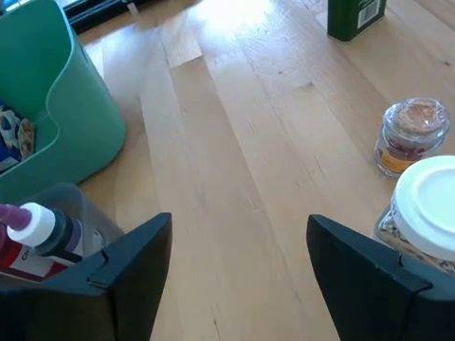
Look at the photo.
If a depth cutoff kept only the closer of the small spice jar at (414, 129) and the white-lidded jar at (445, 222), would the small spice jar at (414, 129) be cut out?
Yes.

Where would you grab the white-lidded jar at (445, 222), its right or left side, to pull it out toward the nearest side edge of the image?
Right.

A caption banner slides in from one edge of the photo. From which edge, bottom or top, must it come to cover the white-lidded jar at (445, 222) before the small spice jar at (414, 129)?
Bottom.

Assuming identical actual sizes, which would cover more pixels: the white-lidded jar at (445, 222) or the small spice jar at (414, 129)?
The white-lidded jar.

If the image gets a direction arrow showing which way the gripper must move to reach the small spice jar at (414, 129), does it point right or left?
Right.

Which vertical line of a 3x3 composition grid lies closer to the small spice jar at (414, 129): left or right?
Right.

